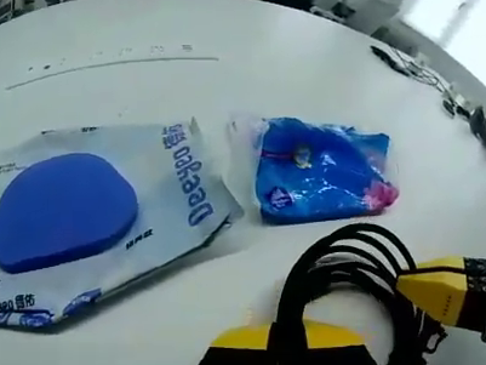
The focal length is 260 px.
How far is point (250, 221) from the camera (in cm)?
16.5
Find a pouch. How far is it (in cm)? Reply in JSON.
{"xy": [72, 217], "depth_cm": 10.9}
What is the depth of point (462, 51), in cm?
139.4
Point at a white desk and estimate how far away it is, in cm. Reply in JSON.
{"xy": [108, 47], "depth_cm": 23.3}
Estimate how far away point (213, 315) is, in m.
0.124
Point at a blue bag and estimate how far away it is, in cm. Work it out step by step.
Location: (324, 171)
Edges: (320, 126), (329, 220)
Size in the image = sqrt((329 - 320)^2 + (220 - 126)^2) = 94 px
Physical size: about 7.3 cm
Depth = focal length * physical size / size in the image = 260 * 7.3 / 94 = 20.2 cm
